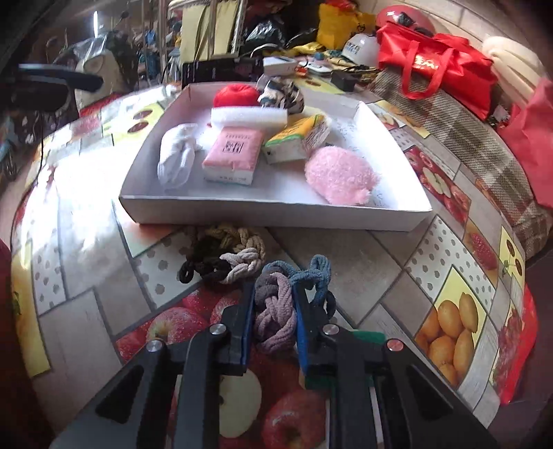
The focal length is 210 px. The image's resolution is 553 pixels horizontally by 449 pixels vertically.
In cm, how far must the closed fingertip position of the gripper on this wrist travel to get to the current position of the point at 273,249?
5.1

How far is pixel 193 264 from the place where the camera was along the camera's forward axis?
0.151 m

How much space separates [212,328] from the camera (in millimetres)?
79

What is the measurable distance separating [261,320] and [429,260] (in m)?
0.192

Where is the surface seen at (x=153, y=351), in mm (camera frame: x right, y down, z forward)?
(-45, 44, 61)

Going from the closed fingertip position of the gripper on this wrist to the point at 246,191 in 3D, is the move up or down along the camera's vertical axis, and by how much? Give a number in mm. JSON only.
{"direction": "up", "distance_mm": 76}

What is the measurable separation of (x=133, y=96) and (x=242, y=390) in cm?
53.2

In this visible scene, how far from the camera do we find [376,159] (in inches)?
10.16

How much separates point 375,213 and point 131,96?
0.505m

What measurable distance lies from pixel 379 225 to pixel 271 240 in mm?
101

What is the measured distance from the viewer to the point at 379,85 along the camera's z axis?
1.576 ft

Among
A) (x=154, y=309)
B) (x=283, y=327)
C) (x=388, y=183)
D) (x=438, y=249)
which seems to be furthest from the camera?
(x=388, y=183)

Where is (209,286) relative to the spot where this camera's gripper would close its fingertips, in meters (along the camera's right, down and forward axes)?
(-0.050, 0.004, 0.025)

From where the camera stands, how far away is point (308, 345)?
7.4 cm

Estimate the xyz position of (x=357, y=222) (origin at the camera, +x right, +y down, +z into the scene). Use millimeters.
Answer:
(71, -10, 172)

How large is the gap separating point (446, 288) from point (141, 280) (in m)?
0.294

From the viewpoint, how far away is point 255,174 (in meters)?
0.208

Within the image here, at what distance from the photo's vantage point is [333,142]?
0.263 meters

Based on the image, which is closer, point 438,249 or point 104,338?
point 104,338

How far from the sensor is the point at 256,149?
0.629 feet

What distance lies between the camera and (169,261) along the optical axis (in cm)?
16.1

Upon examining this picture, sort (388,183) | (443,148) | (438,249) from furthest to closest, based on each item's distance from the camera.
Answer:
1. (443,148)
2. (388,183)
3. (438,249)

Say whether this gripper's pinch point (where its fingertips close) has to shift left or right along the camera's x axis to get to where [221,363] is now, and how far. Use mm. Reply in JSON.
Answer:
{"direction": "left", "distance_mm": 20}

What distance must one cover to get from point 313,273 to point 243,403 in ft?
0.343

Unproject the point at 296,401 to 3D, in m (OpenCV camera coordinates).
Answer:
(0.016, 0.120, 0.117)

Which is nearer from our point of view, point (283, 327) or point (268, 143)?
point (283, 327)
